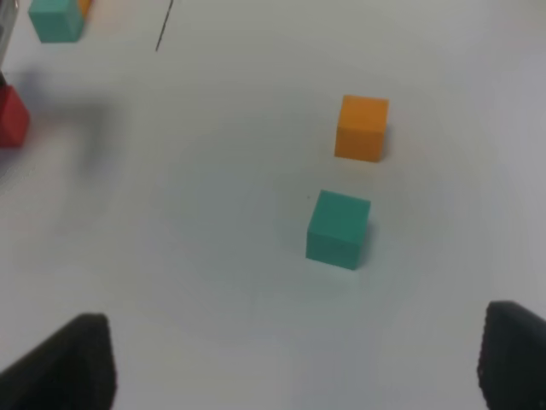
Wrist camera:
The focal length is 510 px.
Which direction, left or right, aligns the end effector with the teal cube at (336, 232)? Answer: right
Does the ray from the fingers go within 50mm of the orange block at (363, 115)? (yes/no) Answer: no
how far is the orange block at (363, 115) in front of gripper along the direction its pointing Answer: 345mm
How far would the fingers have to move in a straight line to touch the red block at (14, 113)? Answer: 439mm
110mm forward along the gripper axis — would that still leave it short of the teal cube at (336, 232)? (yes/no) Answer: yes
